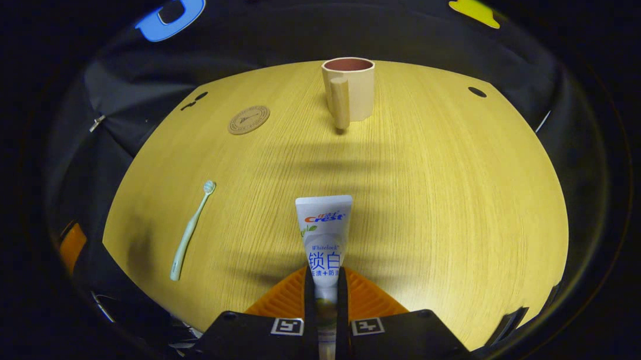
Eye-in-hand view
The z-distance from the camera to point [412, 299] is 13.8 cm.
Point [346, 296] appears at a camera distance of 9.0 cm.
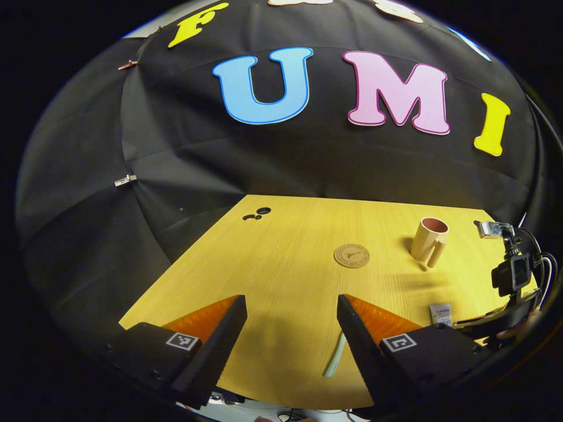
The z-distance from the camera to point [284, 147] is 59.4 cm.
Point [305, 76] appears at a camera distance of 41.2 cm.
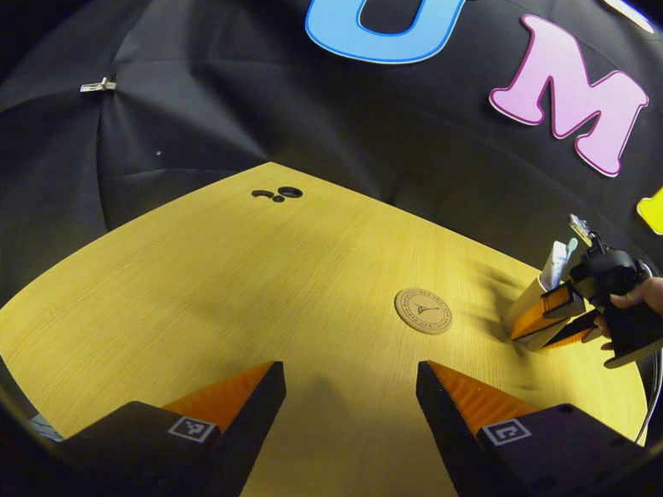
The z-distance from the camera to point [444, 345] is 29.4 cm.
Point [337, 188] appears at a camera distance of 62.0 cm.
